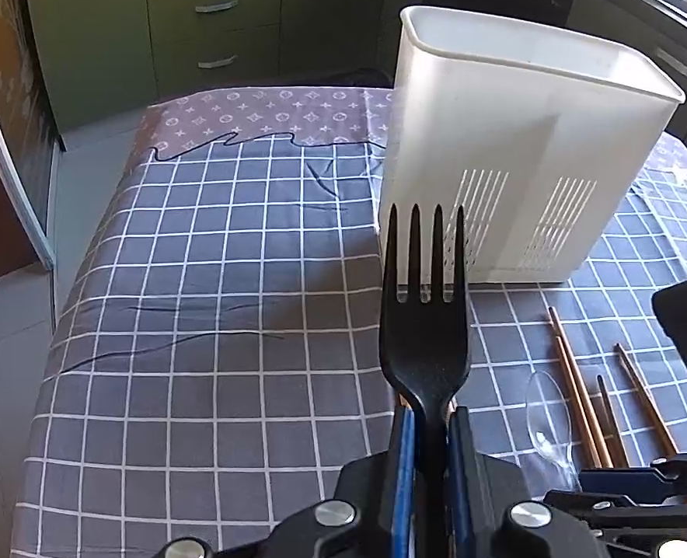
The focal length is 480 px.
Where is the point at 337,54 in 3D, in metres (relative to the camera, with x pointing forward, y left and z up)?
(1.778, 0.052, 0.896)

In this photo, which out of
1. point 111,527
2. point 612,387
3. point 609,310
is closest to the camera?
point 111,527

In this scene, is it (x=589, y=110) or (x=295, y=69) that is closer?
(x=589, y=110)

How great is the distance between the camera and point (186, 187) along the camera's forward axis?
35.6 centimetres

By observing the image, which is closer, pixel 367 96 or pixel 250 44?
pixel 367 96

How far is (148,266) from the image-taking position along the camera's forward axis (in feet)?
1.000

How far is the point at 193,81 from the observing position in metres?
1.614

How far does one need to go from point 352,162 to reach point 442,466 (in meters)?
0.305

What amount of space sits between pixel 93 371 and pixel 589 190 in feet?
0.991

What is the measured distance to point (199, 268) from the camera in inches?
11.98

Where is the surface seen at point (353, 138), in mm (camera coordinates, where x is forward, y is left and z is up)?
(401, -6, 121)

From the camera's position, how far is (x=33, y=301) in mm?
1141

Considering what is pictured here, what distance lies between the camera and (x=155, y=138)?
15.62 inches

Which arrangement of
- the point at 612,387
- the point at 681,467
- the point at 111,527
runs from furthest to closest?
1. the point at 612,387
2. the point at 111,527
3. the point at 681,467

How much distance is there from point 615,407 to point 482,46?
223 mm

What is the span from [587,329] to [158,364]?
26.9 cm

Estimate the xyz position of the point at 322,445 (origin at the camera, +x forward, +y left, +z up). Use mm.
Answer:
(233, 13, -84)

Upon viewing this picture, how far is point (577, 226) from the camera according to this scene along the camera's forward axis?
0.259 meters

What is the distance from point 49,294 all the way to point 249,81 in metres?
1.066

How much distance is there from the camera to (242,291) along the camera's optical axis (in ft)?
0.963

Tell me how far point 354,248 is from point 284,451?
0.144 m

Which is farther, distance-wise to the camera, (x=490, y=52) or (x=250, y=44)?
(x=250, y=44)

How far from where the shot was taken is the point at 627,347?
0.275 meters
